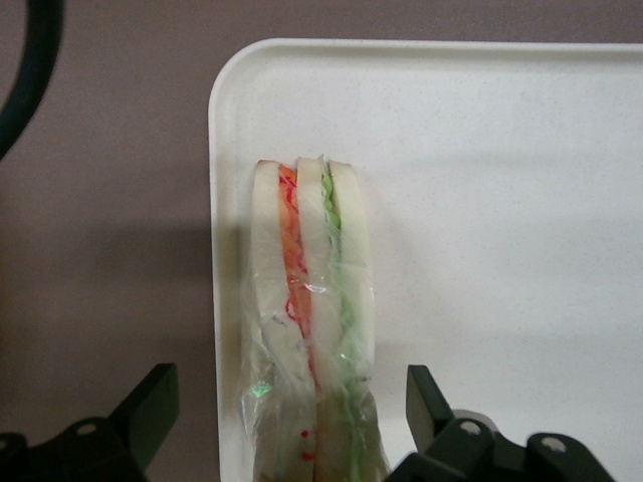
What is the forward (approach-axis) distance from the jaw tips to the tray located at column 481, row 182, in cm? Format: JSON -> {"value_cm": 4.4}
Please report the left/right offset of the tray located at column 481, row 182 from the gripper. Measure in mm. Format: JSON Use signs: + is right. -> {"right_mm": 91}
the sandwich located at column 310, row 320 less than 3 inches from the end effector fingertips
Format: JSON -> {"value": true}
